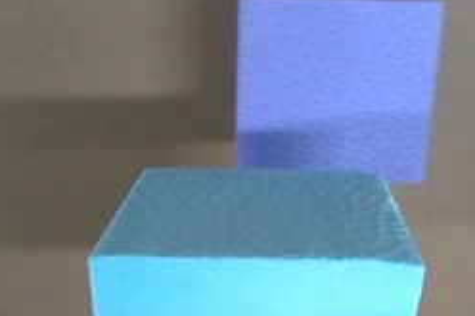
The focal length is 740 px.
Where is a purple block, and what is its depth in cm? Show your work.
Position in the image: (334, 71)
Endpoints: (236, 70), (437, 78)
Size in pixels = √((437 − 236)² + (78 − 70)²) = 201 px
True size ≈ 5.9 cm
Distance = focal length × true size / size in pixels = 740 × 5.9 / 201 = 21.7 cm
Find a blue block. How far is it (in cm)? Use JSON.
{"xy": [253, 311], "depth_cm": 13.6}
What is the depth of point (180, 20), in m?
0.268
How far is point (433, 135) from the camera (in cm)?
29.3
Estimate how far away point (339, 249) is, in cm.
13.8
